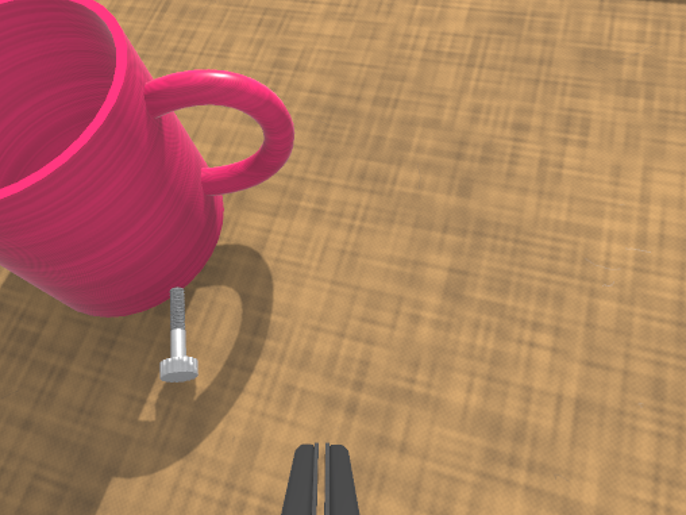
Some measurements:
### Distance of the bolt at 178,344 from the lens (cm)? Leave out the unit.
19.1

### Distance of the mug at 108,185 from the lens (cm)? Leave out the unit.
15.3

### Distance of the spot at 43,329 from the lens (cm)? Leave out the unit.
21.0

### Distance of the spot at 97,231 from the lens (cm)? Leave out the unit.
16.2

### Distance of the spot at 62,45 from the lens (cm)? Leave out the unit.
18.4

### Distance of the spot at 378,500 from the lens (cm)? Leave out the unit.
17.1

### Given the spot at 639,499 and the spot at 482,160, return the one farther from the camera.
spot at 482,160

